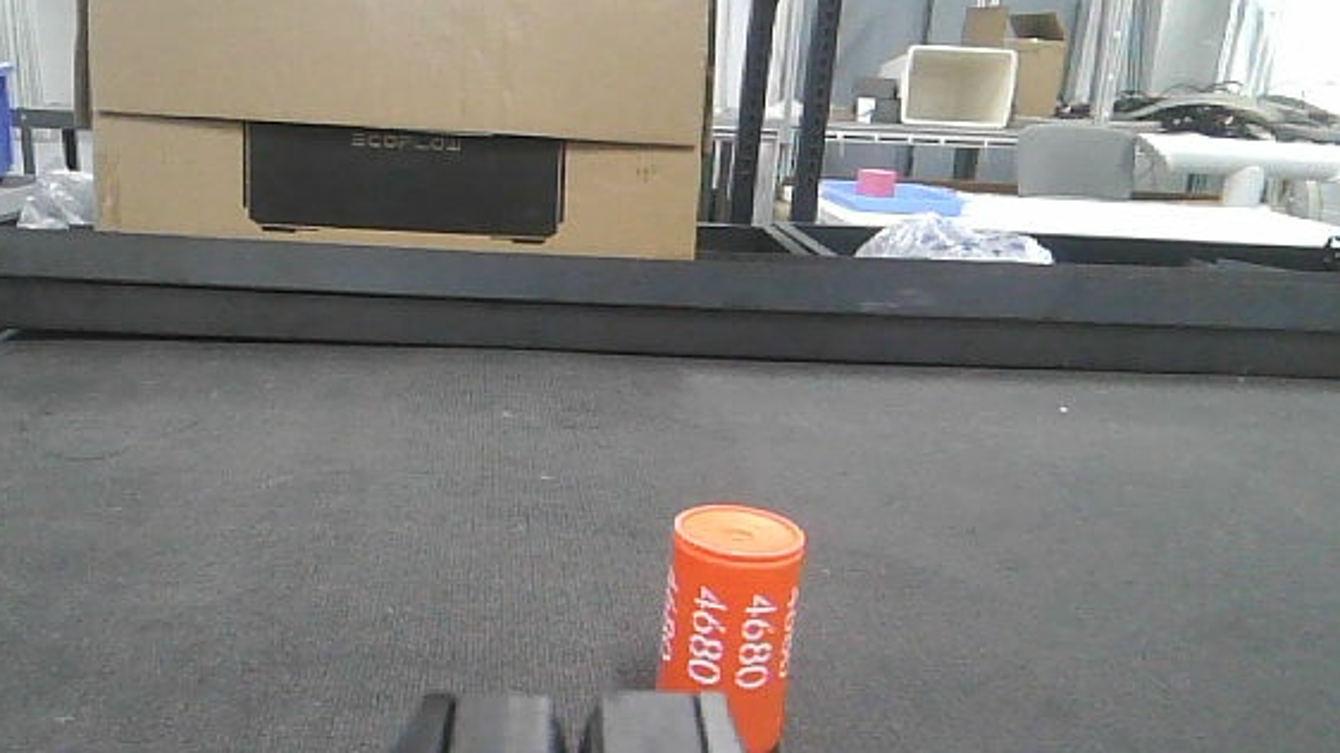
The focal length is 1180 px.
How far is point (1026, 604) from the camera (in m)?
0.534
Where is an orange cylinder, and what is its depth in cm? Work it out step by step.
Position in the image: (735, 573)
Endpoints: (664, 621), (792, 638)
Size in the image = √((792 - 664)² + (638 - 621)²) = 129 px
Real size ≈ 4.3 cm
Depth = focal length × real size / size in the image = 1180 × 4.3 / 129 = 39.3 cm
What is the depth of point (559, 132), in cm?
87.8
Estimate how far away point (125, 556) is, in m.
0.536
